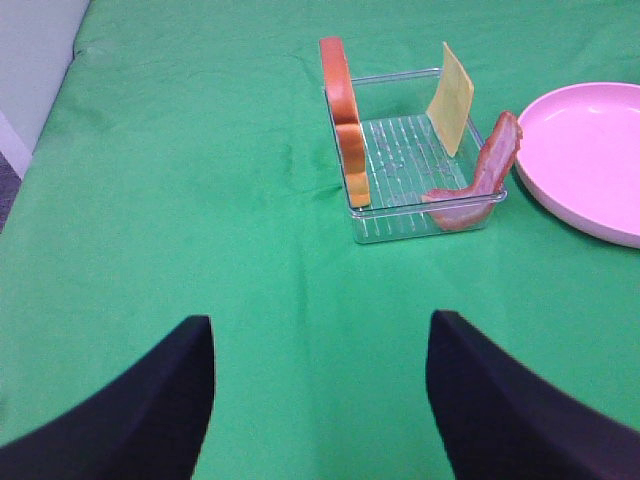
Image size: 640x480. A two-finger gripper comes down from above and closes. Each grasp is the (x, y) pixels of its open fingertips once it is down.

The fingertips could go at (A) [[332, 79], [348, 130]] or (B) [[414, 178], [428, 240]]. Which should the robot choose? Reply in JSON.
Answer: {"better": "B", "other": "finger_hits_object"}

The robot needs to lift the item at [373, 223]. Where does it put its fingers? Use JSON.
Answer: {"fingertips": [[418, 140], [527, 148]]}

